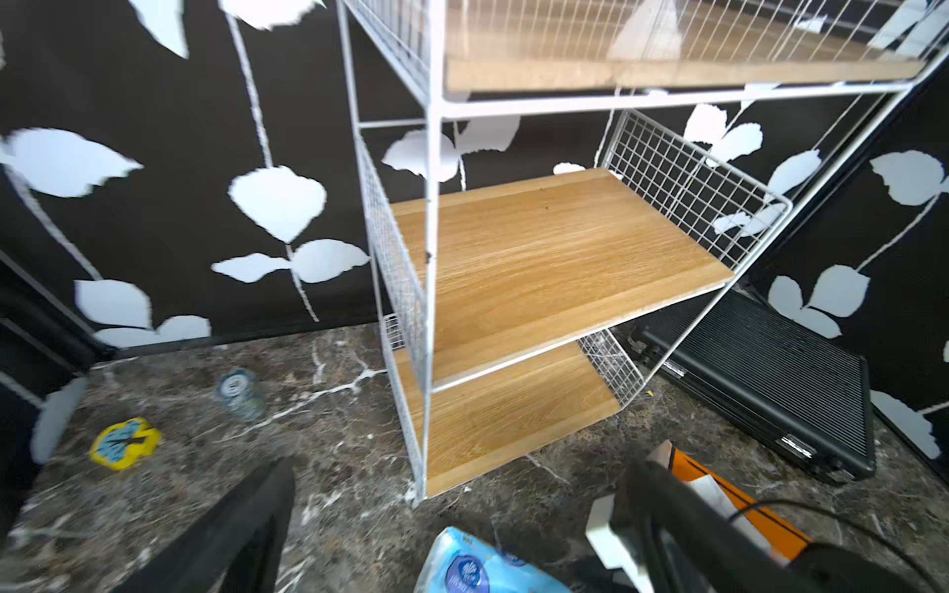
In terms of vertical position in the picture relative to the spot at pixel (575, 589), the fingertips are further up.
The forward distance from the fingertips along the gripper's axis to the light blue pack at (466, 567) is 4.3 in.
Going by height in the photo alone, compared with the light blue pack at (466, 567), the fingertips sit higher.
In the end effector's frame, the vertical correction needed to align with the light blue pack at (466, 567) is 11.1 in down.
